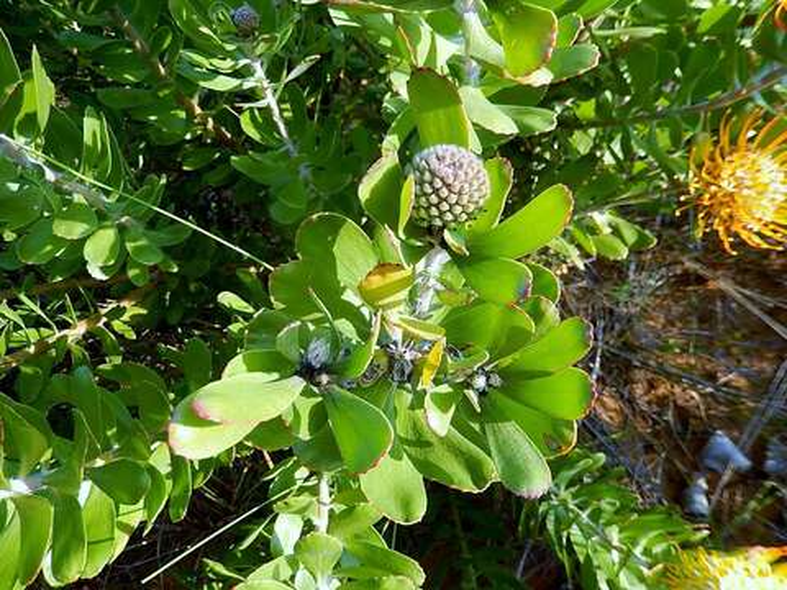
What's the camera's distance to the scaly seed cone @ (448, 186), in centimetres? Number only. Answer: 55.3
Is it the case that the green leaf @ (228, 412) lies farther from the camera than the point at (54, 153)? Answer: nope
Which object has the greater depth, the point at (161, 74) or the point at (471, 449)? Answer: point at (161, 74)
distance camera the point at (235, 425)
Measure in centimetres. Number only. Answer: 52.0
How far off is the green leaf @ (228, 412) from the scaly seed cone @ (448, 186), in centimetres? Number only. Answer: 13.2
